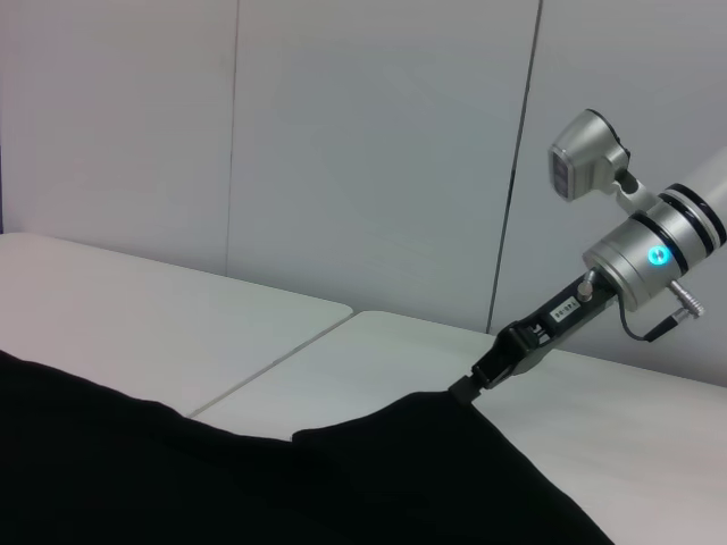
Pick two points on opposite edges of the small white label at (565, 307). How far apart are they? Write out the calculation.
Real size ≈ 2.2 cm
Edges: (553, 318), (576, 300)
Size in pixels = √((576 − 553)² + (318 − 300)²) = 29 px
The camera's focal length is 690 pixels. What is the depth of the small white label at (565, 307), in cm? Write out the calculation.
Distance = focal length × real size ÷ size in pixels = 690 × 2.2 ÷ 29 = 52.3 cm
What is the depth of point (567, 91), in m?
0.78
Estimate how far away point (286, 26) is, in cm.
86.8
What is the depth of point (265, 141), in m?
0.91
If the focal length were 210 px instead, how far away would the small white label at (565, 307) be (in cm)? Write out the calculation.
Distance = focal length × real size ÷ size in pixels = 210 × 2.2 ÷ 29 = 15.9 cm
